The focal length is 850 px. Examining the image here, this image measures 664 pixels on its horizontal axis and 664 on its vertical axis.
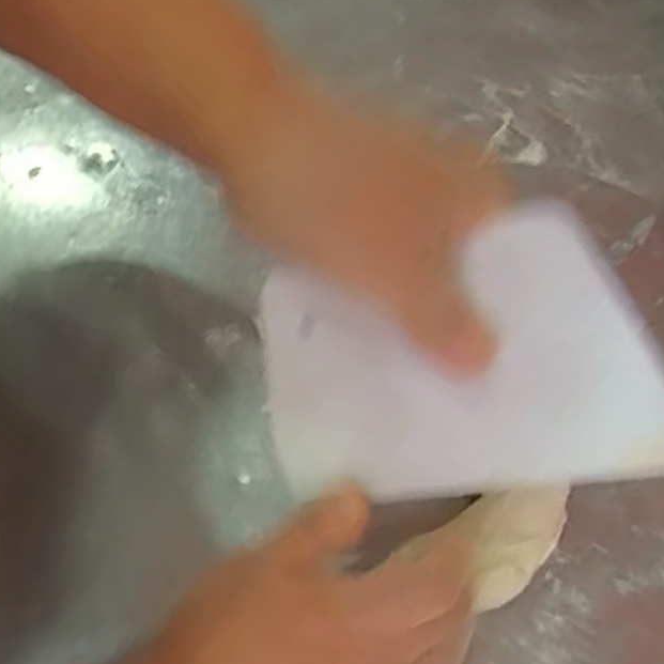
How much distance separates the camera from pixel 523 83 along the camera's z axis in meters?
0.515

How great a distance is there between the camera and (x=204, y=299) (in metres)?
0.453

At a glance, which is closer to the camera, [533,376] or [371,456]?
[533,376]

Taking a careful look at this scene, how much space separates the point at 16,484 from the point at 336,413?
0.187m

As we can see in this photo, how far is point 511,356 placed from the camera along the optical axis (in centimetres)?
29.2

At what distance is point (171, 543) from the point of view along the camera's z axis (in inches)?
16.03

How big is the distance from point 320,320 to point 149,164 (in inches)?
8.67

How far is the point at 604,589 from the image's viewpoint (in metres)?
0.410

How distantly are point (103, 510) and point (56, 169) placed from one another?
201mm

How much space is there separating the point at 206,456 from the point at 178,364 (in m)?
0.051

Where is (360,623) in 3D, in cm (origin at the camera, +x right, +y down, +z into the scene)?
(1.1, 10.7, 31.0)

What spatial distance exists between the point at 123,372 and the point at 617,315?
25.9 centimetres

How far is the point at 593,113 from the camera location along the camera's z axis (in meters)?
0.515

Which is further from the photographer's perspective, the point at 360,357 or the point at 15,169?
the point at 15,169

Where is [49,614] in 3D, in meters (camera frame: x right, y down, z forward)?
(-0.130, 0.130, 0.386)

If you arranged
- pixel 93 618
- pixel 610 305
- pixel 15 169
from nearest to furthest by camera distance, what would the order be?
pixel 610 305 < pixel 93 618 < pixel 15 169

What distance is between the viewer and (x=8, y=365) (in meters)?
0.443

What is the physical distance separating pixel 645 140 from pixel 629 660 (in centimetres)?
29.0

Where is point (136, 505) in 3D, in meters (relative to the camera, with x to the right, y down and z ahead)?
(-0.096, 0.085, 0.415)

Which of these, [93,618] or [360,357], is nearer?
[360,357]

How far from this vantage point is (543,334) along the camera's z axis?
28.4 centimetres

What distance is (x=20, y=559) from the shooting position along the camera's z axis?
39.8 centimetres

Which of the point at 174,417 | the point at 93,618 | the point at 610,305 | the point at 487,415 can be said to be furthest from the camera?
the point at 174,417
